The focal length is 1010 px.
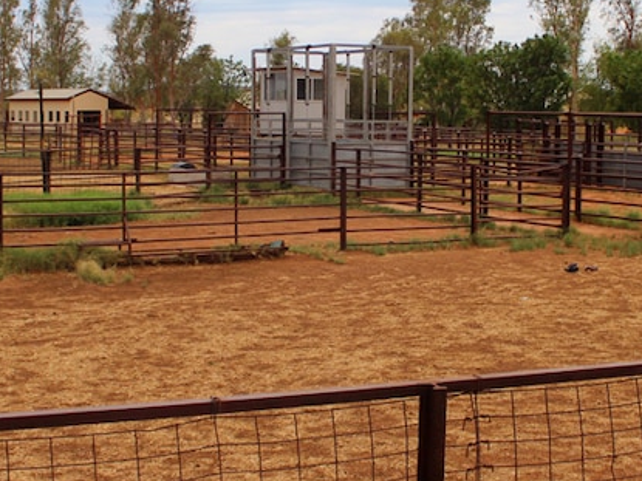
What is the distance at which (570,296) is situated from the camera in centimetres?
1044

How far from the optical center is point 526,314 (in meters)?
9.51

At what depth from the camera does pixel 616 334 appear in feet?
28.3

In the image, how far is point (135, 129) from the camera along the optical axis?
31.5 m

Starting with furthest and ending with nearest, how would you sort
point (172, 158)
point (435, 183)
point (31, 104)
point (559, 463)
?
point (31, 104) > point (172, 158) > point (435, 183) > point (559, 463)

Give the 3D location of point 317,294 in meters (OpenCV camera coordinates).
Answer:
(-0.03, 0.56, 10.56)

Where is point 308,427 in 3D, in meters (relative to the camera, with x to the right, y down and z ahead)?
(-0.07, 1.10, 6.00)

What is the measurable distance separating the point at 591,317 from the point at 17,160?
76.8 feet

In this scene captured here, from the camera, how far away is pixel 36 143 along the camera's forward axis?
3521cm

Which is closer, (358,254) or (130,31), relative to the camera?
(358,254)

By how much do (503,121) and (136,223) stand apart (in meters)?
23.0

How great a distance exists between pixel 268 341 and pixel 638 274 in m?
5.32

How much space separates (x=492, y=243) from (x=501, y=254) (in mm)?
935

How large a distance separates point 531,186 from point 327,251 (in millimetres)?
11874

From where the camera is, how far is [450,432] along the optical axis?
5.81 metres

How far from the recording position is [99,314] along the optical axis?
9.47 m

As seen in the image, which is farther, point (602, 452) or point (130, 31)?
point (130, 31)

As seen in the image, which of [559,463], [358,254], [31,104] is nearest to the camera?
[559,463]

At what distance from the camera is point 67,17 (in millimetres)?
69307

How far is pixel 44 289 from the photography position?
10.7 metres

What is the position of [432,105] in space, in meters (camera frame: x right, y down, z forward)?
(4.61, -5.57, 41.43)

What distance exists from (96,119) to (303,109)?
969 inches

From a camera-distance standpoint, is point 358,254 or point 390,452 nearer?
point 390,452
